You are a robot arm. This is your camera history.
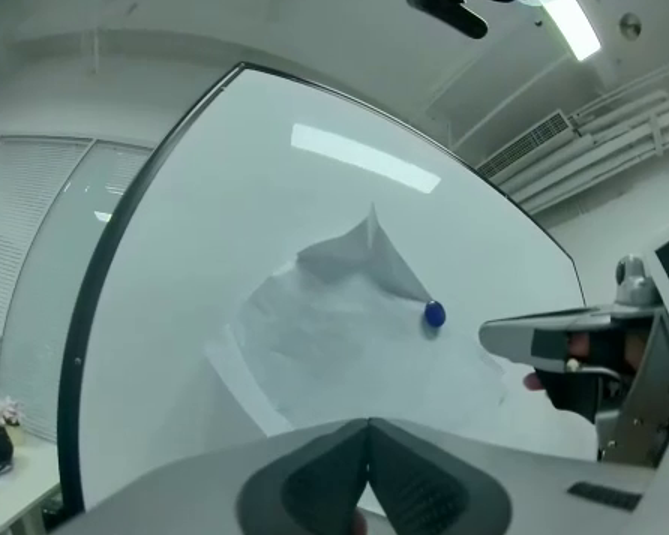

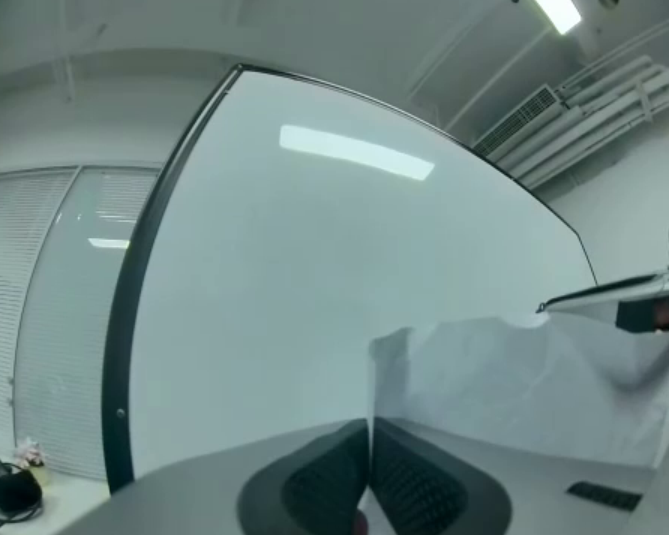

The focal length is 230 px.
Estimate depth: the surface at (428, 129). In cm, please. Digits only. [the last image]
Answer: 38
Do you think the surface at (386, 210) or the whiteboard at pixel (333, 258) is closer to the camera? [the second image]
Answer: whiteboard at pixel (333, 258)
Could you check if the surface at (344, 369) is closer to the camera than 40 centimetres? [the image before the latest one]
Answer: Yes
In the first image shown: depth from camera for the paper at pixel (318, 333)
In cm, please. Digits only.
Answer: 17
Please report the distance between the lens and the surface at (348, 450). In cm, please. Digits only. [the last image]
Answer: 8
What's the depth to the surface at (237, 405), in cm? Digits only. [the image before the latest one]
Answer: 13
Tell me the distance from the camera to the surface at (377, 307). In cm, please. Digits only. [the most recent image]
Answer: 17
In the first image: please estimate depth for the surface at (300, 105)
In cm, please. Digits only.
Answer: 30
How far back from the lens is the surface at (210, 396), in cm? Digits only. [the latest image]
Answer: 11
